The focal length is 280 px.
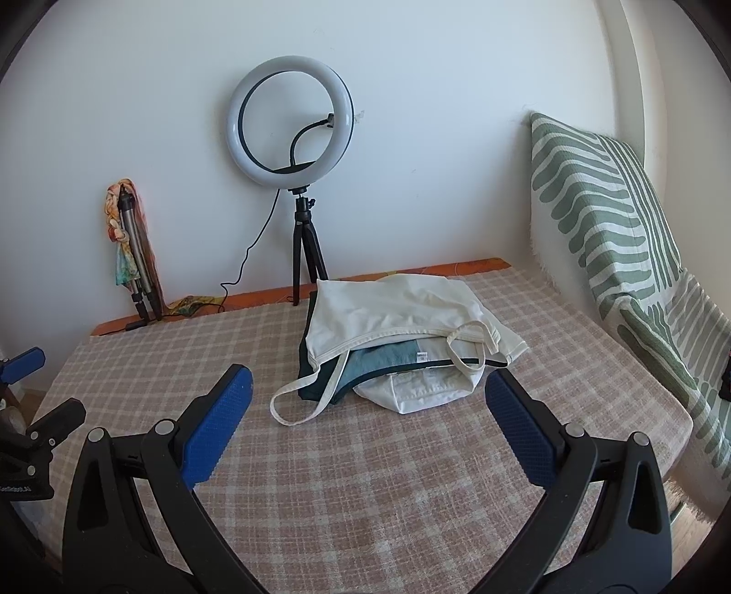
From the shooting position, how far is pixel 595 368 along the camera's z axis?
30.6 centimetres

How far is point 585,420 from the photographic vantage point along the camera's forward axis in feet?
0.783

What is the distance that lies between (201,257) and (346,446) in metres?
0.512

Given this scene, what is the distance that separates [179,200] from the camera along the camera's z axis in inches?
19.21

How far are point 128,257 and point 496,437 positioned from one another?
0.723 metres

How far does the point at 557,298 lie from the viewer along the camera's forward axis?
488 mm

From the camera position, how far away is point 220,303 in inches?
22.83

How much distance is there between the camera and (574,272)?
0.509 metres

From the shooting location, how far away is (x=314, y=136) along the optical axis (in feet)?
1.616

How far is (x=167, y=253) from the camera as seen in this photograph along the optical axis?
0.530 m

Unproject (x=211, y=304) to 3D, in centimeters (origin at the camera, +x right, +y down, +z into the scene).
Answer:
(-35.6, 3.7, 57.8)

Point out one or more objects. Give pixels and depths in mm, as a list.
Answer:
- checked beige worktop [366,480]: 231 mm

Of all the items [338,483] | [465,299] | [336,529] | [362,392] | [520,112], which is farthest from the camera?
[520,112]

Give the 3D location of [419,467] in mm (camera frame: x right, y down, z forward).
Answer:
(53, 181, 239)

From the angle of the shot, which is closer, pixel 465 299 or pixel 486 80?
pixel 465 299

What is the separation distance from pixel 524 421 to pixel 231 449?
0.317m

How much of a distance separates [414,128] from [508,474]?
614 millimetres

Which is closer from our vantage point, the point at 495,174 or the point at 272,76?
the point at 272,76
